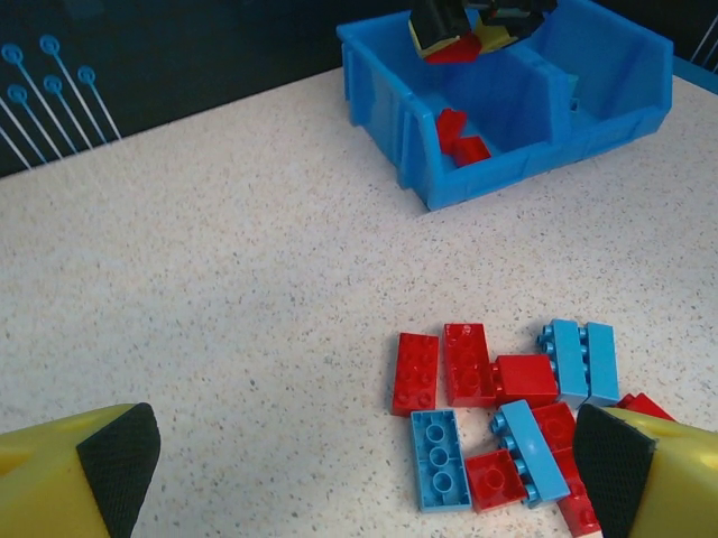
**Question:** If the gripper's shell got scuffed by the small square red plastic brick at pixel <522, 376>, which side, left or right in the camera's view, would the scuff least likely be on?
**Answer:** Left

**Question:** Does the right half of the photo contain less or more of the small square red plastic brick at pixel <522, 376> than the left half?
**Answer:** More

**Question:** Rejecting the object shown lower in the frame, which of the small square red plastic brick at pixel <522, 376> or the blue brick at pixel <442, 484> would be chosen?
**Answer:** The small square red plastic brick

